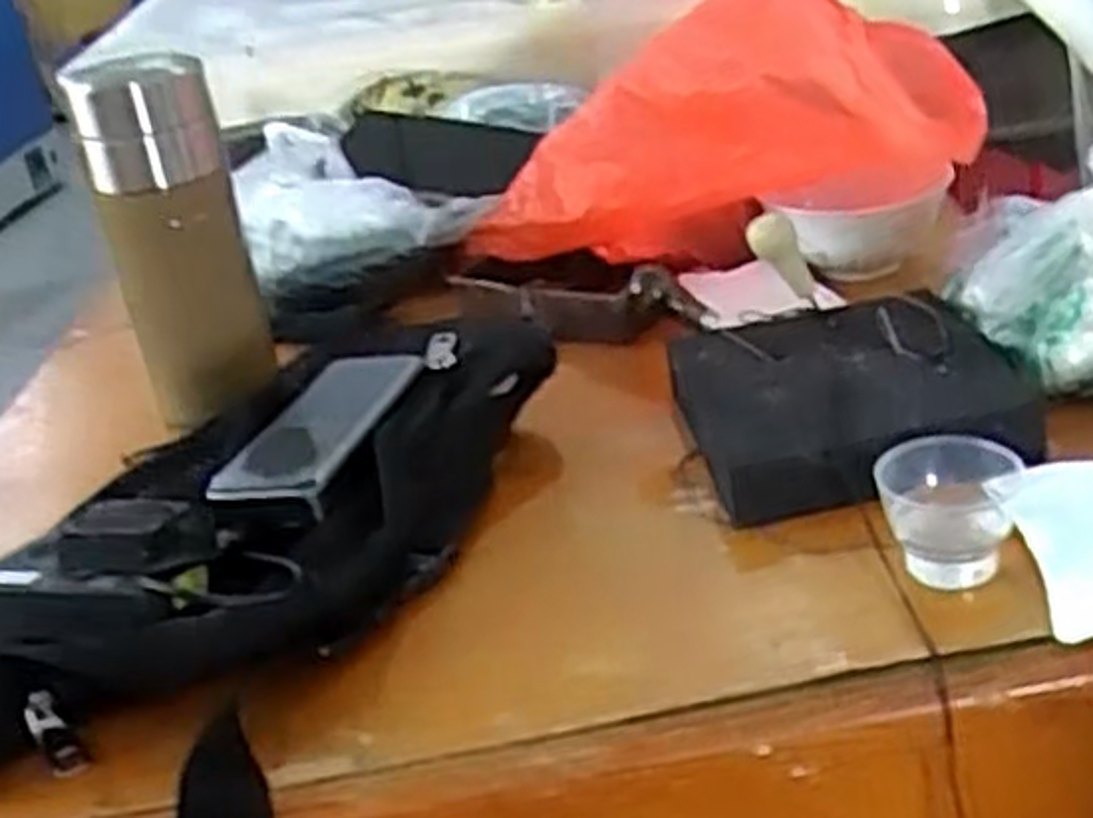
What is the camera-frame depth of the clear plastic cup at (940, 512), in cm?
51.3
